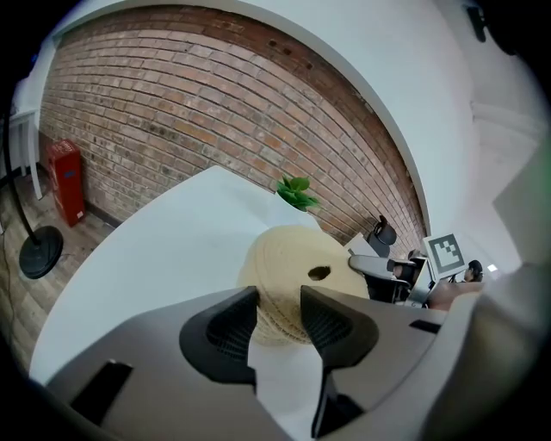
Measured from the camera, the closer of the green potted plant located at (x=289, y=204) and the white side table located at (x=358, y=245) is the green potted plant.
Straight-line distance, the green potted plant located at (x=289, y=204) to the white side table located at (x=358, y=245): 0.63 m.
